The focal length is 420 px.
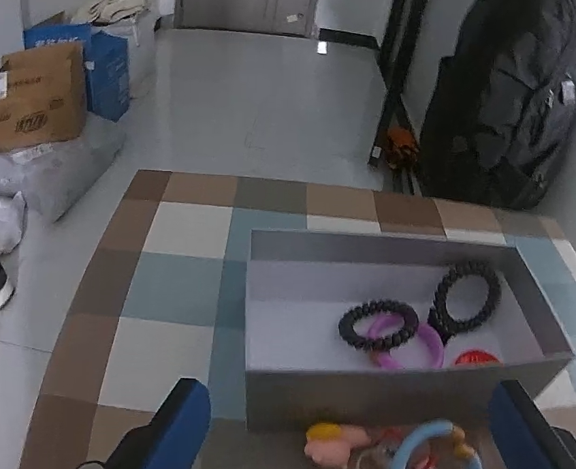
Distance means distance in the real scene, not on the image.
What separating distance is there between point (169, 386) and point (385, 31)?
2.41 metres

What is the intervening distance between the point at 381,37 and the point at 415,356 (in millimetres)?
2396

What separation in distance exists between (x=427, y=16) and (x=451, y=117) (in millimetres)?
894

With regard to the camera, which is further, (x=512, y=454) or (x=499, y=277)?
(x=499, y=277)

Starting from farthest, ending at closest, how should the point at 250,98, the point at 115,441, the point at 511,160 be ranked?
the point at 250,98, the point at 511,160, the point at 115,441

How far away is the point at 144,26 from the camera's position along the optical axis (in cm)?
130.1

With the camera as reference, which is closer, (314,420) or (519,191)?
(314,420)

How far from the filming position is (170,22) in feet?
7.36

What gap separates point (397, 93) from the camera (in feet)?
3.52

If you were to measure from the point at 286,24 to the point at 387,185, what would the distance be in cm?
157.6

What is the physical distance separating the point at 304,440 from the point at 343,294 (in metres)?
0.10

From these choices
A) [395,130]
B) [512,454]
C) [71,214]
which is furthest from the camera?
[395,130]

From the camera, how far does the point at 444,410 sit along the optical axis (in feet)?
0.66

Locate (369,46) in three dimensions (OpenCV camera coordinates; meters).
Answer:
(0.446, -1.128, 2.288)

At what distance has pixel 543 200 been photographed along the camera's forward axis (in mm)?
564

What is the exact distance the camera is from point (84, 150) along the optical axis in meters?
0.98

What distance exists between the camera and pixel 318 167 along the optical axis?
120.7 centimetres

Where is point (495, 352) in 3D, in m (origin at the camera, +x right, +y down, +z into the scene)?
(0.141, 0.079, 0.254)

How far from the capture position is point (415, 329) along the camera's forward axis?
0.24 meters

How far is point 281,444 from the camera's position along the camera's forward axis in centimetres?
20.1

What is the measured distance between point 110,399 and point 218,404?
0.206 feet

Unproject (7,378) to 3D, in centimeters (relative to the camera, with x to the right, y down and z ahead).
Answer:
(-52.4, 23.9, 60.9)

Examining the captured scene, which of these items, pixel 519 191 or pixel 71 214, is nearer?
pixel 519 191
